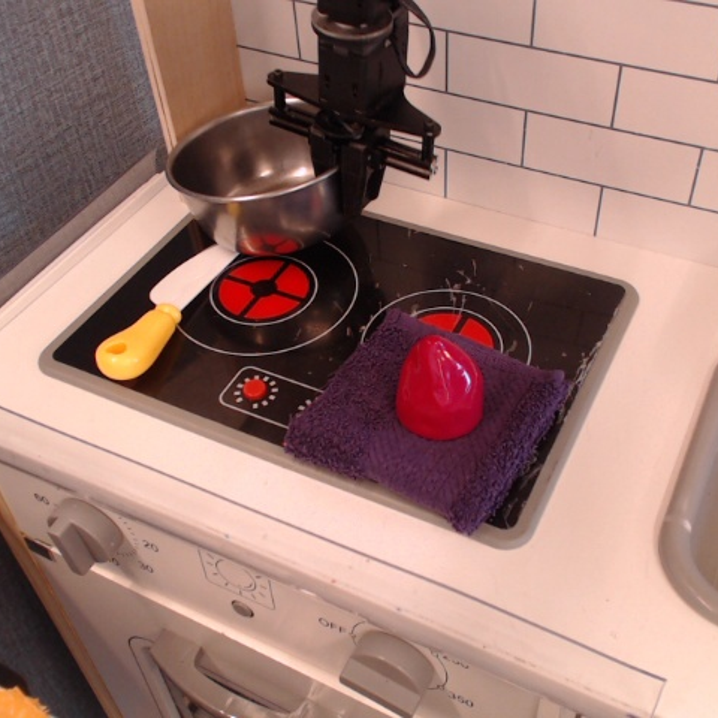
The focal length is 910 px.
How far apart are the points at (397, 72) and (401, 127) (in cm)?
4.1
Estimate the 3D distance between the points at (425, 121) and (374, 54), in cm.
4.3
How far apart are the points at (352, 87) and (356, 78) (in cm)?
0.6
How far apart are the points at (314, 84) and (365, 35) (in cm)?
6.1
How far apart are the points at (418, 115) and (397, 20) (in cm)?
4.9
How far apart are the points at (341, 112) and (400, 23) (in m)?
0.06
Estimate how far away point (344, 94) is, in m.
0.47
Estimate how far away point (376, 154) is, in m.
0.49
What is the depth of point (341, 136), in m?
0.50
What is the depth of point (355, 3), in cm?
43.8
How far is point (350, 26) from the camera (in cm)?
44.6
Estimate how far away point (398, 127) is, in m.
0.47
